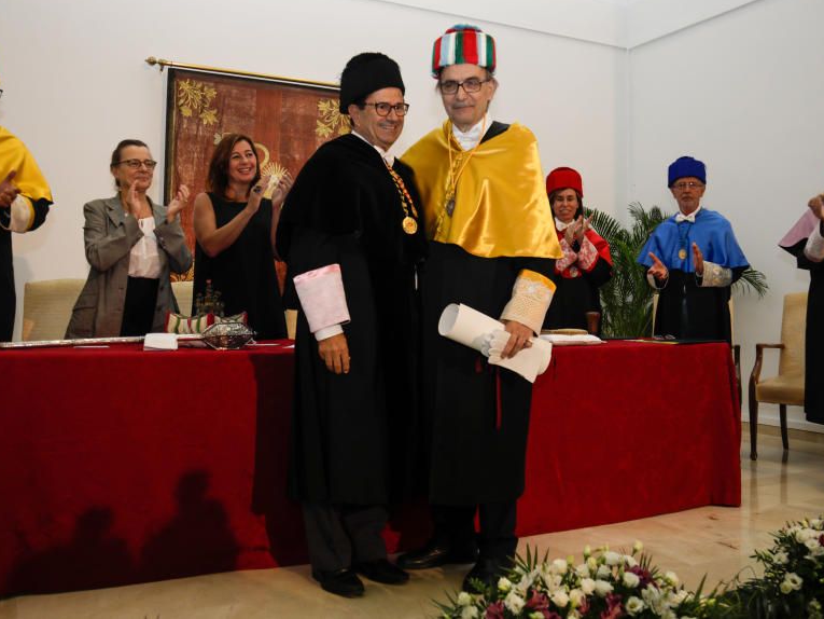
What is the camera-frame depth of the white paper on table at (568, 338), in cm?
371.3
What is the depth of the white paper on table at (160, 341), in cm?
292.2
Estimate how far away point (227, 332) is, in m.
2.979
